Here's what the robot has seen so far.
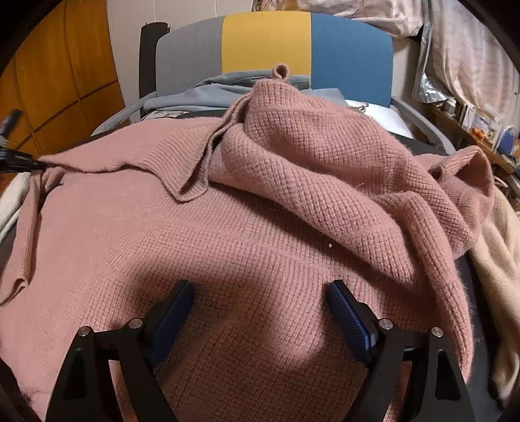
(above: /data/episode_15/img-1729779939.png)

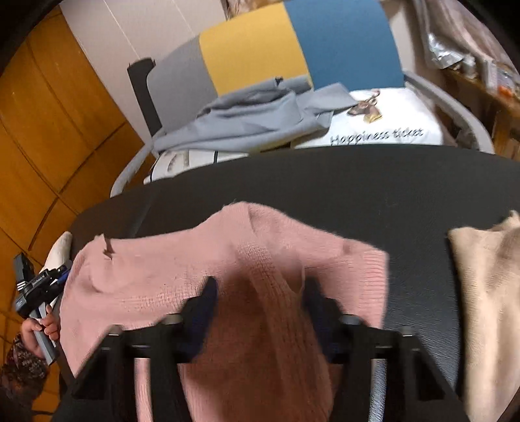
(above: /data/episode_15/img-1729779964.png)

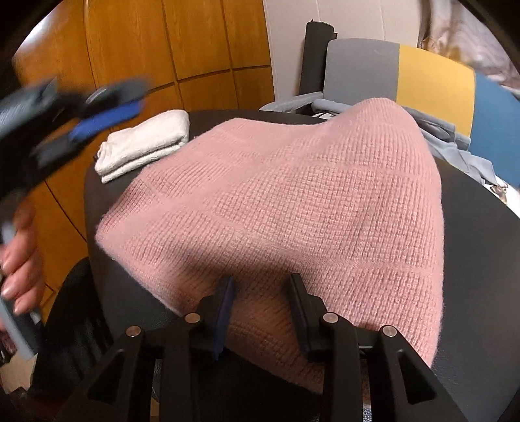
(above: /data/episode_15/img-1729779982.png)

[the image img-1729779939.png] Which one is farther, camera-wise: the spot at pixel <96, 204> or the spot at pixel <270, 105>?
the spot at pixel <96, 204>
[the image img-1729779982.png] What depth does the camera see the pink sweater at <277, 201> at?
about 13.9 centimeters
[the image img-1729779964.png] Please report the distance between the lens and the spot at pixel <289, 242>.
about 17.1 centimeters
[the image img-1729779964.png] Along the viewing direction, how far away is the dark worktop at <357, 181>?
about 21.2 centimeters
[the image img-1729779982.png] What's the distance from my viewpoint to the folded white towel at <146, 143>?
about 34.9 centimeters
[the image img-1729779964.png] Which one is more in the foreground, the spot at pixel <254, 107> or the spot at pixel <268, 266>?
the spot at pixel <268, 266>
